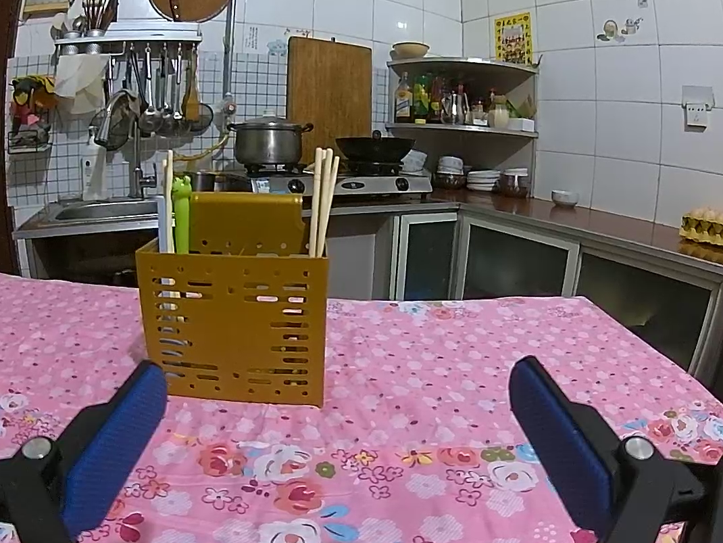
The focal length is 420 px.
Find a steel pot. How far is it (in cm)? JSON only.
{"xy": [268, 140], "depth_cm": 138.1}
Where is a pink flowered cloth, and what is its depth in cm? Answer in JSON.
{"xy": [392, 528], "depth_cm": 20.4}
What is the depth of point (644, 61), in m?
1.241
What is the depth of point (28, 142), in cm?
115.8
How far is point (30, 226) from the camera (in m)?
0.931
